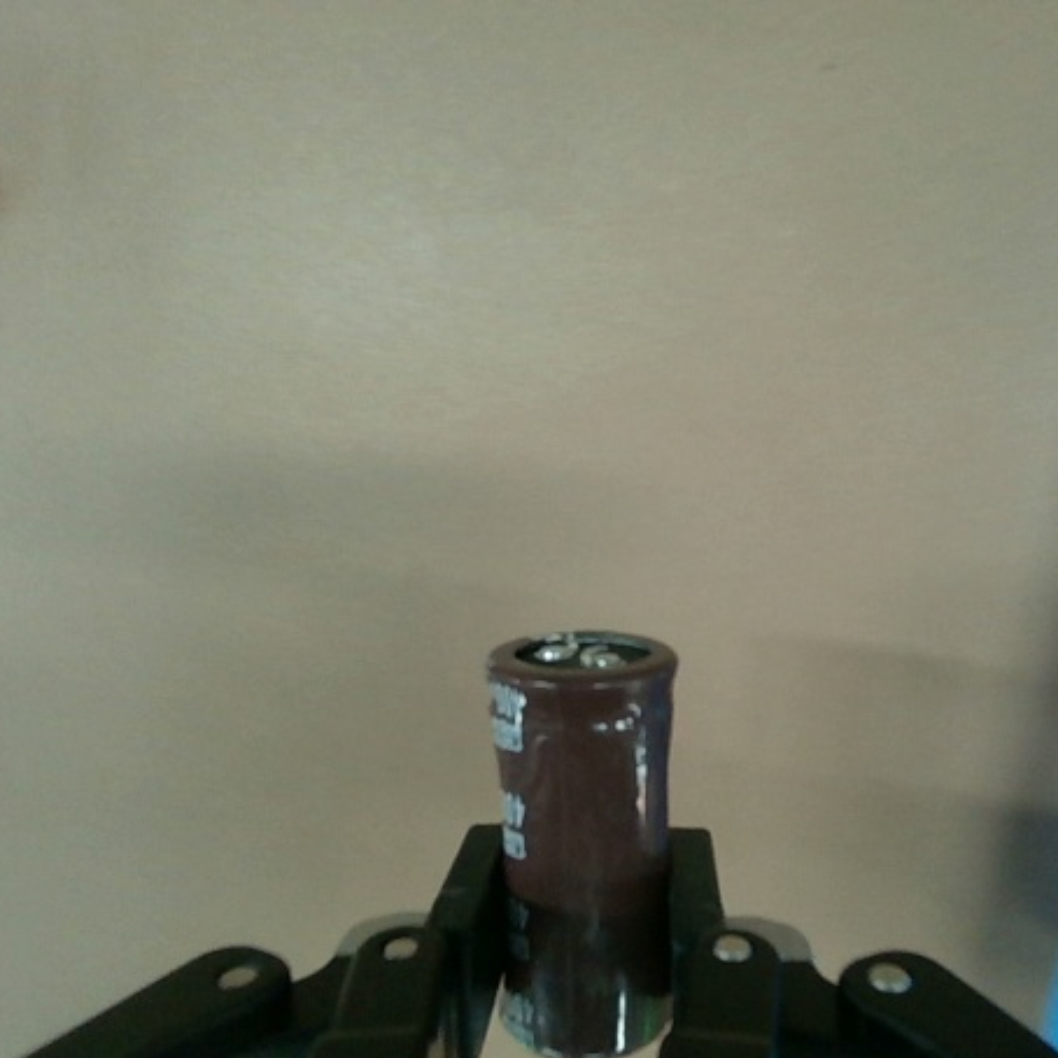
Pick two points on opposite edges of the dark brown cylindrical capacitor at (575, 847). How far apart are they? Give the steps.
Real span ≈ 2.5 cm
Edge pixels: (502, 847), (669, 847)
Span in the image = 669 - 502 = 167 px
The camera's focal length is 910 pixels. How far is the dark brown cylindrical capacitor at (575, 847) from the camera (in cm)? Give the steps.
Distance = focal length * real span / span in the image = 910 * 2.5 / 167 = 13.6 cm
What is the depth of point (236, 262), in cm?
26.0
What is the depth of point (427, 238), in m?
0.25
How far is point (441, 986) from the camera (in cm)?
11.1
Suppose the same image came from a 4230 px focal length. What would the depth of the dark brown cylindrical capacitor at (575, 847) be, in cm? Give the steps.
Distance = focal length * real span / span in the image = 4230 * 2.5 / 167 = 63.3 cm
